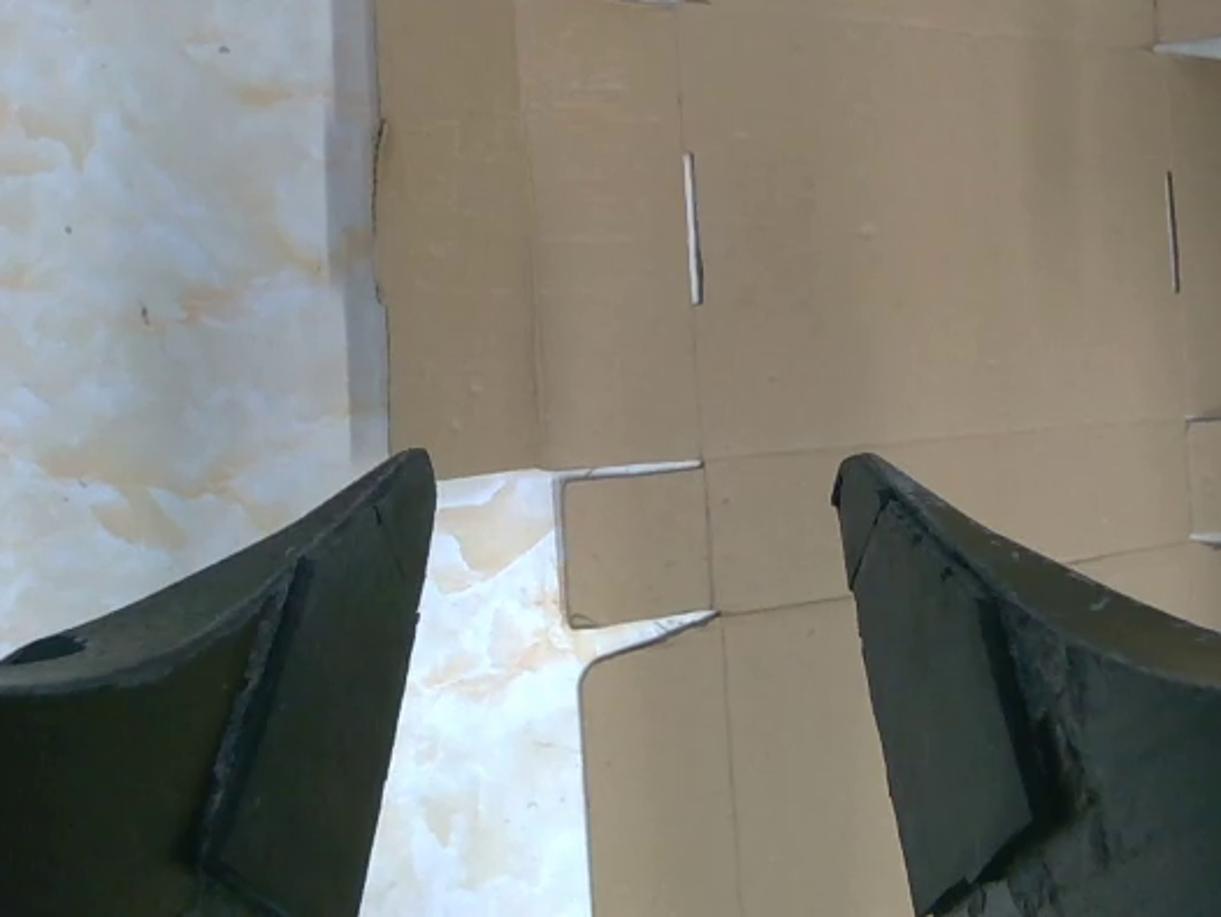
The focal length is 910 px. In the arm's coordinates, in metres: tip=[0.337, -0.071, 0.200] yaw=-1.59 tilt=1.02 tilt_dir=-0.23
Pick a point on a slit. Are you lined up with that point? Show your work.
Slit: at (688, 161)
Going straight down, the gripper lands at: (490, 470)
Gap right in the picture ≈ 0.075 m
Gap up in the picture ≈ 0.119 m
Picture right, in the arm's axes = (cos(yaw), sin(yaw)) = (cos(-1.59), sin(-1.59)) = (-0.019, -1.000)
Picture up, in the arm's axes = (-sin(yaw), cos(yaw)) = (1.000, -0.019)
Move = gap right * picture right + gap up * picture up = 0.075 * (-0.019, -1.000) + 0.119 * (1.000, -0.019) = (0.118, -0.077) m
New position = tip + move = (0.337, -0.071) + (0.118, -0.077) = (0.455, -0.148) m
Distance to move = sqrt(0.118^2 + (-0.077)^2) = 0.141 m
Lined up (within 0.02 m)? 0.141 >= 0.02, so no
